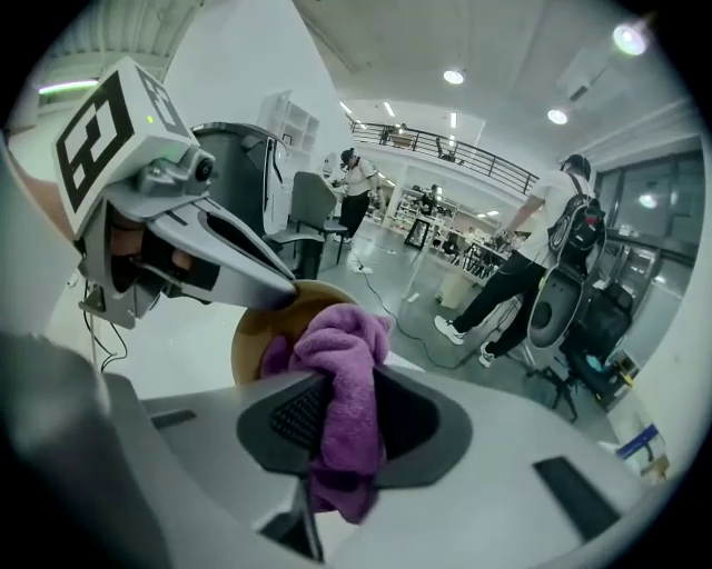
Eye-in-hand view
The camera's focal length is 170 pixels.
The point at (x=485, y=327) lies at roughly 1.417 meters from the camera.
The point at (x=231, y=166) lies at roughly 0.724 meters from the camera.
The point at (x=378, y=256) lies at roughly 2.285 meters from the camera.
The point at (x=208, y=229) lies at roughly 0.081 meters from the camera.
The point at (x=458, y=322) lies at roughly 1.088 meters from the camera.
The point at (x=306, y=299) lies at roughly 0.134 meters from the camera.
